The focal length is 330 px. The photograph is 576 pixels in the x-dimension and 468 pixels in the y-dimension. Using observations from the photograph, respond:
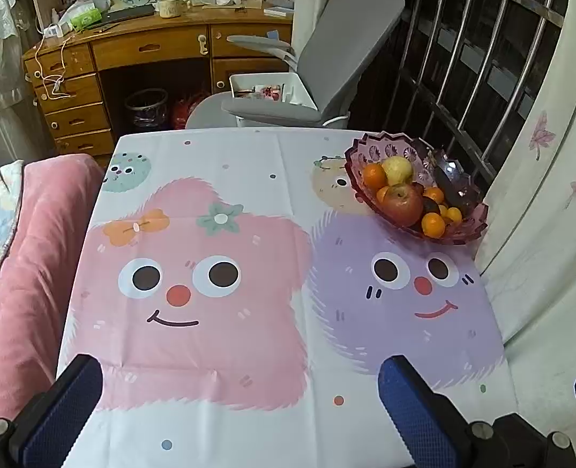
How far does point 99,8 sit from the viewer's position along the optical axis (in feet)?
3.932

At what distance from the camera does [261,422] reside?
1.116 ft

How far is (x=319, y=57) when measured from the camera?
0.940 m

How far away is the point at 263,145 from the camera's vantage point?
66.0 cm

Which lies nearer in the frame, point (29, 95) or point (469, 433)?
point (469, 433)

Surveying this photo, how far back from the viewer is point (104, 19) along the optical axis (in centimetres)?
113.0

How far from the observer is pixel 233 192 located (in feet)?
1.848

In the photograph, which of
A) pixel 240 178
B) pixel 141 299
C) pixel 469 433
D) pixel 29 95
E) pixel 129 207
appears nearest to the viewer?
pixel 469 433

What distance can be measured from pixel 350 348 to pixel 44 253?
668 millimetres

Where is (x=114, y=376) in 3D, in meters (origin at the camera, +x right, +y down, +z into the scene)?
(-0.213, 0.178, 0.344)

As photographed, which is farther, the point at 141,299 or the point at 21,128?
the point at 21,128

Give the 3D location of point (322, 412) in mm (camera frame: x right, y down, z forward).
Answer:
(48, 212, 355)

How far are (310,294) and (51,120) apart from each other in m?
1.534

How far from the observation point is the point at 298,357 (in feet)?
1.303

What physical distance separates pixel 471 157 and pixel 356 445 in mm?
648

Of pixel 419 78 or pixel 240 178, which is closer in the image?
pixel 240 178

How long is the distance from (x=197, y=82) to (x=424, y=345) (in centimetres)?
171.0

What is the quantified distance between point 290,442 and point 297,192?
40.1 centimetres

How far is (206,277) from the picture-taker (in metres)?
0.453

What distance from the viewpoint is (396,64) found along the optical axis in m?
0.954

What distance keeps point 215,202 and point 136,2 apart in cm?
157.6

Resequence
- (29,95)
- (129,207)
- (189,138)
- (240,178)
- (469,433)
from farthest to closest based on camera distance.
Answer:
(29,95) → (189,138) → (240,178) → (129,207) → (469,433)

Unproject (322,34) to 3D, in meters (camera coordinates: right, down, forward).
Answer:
(0.138, -0.657, 0.942)
